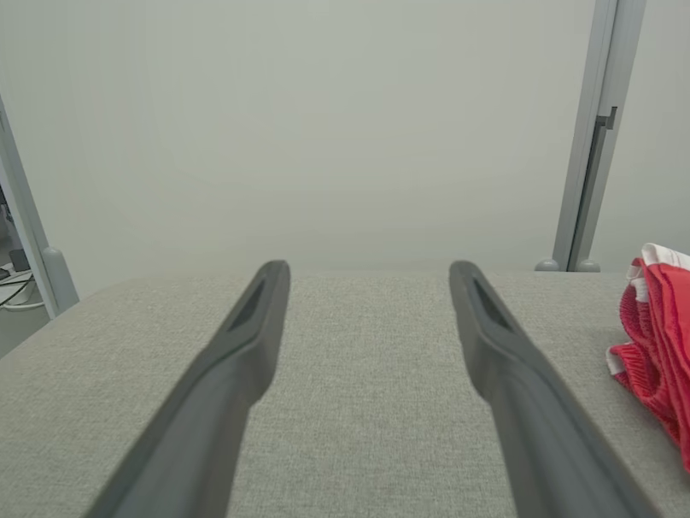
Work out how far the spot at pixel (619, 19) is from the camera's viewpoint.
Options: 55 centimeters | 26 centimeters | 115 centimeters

55 centimeters

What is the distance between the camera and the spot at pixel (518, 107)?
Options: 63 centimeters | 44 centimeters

63 centimeters

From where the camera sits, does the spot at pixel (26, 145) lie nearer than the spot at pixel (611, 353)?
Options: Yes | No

No

